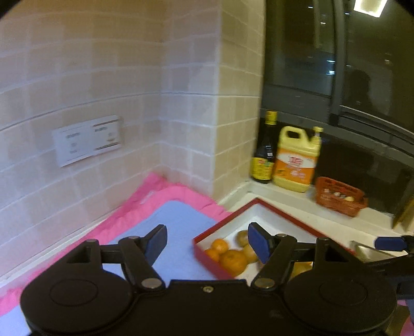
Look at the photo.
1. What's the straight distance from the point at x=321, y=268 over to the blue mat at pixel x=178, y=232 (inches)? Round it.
18 inches
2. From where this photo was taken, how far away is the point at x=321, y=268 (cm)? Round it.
6 centimeters
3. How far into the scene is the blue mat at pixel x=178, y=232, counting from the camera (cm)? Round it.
48 centimeters
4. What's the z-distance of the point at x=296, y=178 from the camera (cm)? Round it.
64 centimeters
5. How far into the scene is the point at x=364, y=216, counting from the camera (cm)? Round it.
53 centimeters
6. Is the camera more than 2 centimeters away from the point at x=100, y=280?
yes
